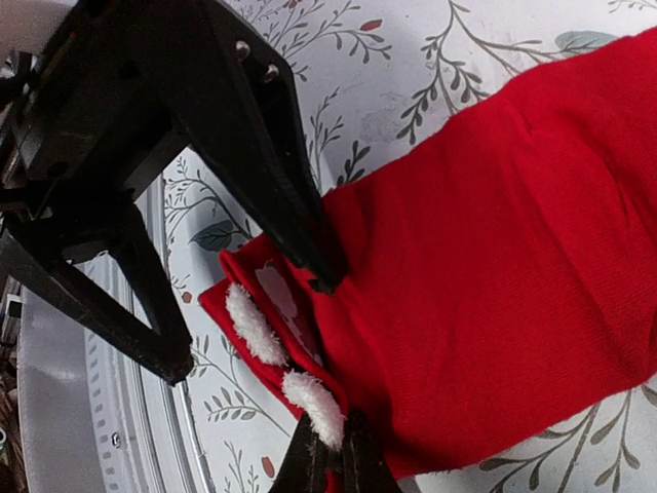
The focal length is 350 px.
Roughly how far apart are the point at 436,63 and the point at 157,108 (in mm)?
100

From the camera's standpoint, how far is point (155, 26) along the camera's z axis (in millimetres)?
56

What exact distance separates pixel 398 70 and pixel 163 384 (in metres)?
0.18

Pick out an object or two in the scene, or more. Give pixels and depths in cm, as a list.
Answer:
- socks (493,257): 7.9 cm

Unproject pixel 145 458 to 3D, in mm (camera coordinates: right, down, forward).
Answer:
(-102, 117, 149)

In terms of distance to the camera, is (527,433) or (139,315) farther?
(139,315)

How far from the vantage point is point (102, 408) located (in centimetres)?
18.5

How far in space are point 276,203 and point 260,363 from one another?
4.6 centimetres

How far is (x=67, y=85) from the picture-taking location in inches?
2.39

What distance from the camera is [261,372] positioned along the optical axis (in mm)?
94

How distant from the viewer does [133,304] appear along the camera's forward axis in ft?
0.62

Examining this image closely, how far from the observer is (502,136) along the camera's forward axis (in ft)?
0.27

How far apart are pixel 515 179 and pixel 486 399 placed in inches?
2.12

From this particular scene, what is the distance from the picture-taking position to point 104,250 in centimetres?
11.8

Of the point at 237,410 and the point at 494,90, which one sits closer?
the point at 494,90

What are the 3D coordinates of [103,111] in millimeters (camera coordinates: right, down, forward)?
(-60, -35, 74)

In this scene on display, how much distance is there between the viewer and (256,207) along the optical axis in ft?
0.25

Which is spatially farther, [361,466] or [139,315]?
[139,315]
